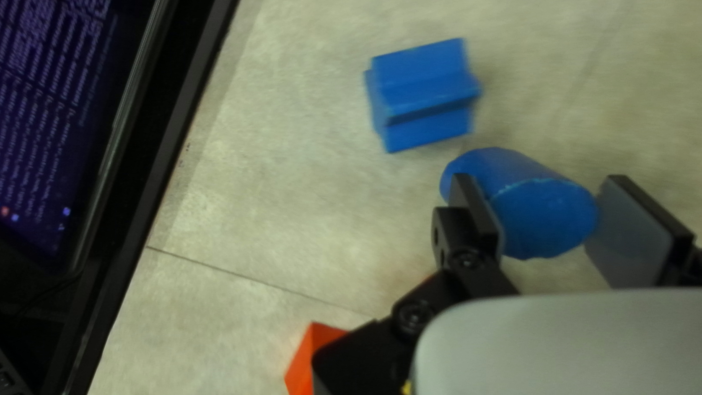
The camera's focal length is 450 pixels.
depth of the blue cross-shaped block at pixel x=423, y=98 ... 18.4 centimetres.
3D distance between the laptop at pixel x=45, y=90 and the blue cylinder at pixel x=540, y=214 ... 20.1 centimetres.
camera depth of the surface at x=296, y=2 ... 19.4 centimetres.
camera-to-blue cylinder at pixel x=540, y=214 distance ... 15.2 centimetres.
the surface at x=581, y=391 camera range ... 6.4 centimetres.
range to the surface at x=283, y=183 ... 22.2 centimetres.
